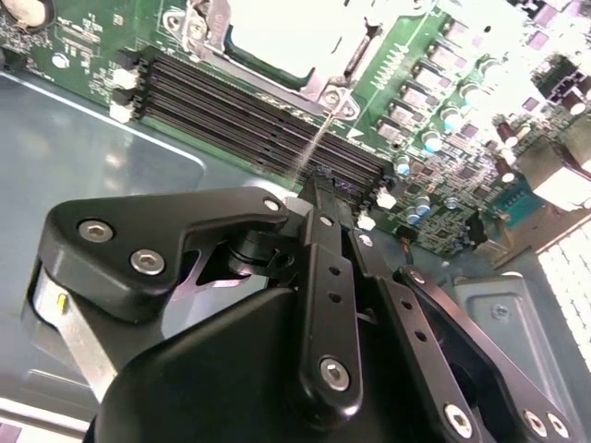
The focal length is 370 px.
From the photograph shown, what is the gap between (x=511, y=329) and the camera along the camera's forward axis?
17.0cm

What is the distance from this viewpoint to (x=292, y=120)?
0.637 ft

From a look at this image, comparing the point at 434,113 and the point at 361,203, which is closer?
the point at 434,113

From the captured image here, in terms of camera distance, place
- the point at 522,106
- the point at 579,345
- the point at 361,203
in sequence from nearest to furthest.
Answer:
1. the point at 579,345
2. the point at 522,106
3. the point at 361,203

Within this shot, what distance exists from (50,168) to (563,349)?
0.243 m

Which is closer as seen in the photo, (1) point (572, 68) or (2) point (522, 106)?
(1) point (572, 68)

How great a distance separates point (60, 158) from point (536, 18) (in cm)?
21.0

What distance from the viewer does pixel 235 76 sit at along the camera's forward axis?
0.593ft

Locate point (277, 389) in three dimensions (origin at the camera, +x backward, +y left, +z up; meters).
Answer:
(-0.063, 0.003, -0.030)

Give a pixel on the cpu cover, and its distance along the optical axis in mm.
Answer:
(269, 72), 175 mm

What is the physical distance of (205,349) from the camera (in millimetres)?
64

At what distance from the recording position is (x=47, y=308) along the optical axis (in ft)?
0.239

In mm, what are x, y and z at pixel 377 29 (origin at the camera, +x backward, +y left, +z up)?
(-156, -36, 82)

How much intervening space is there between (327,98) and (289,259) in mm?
101

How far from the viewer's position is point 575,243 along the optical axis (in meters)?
0.171

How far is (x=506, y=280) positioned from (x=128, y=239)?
0.618ft

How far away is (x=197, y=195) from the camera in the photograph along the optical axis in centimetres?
9.8

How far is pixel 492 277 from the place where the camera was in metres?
0.197
